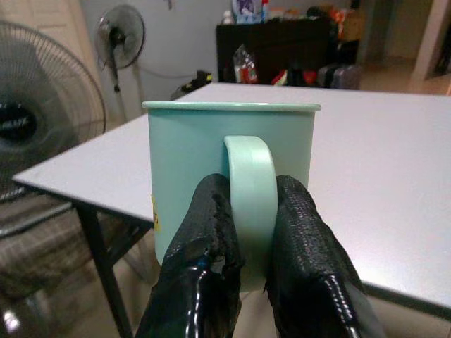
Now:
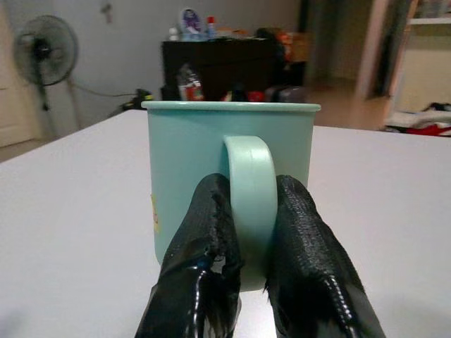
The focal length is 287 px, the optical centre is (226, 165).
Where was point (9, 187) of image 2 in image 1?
[138, 137]
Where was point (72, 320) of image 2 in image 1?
hidden
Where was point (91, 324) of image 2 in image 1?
hidden
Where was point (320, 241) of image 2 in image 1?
on the gripper
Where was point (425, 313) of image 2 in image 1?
out of view
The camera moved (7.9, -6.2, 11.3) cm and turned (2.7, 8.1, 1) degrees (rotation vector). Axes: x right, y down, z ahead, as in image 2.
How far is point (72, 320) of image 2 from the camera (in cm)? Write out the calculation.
Same point in image 1: hidden, so can't triangulate
Depth by eye ≈ 23.8 cm
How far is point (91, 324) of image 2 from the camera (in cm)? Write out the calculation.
Same point in image 1: hidden, so can't triangulate
Depth by eye ≈ 23.4 cm
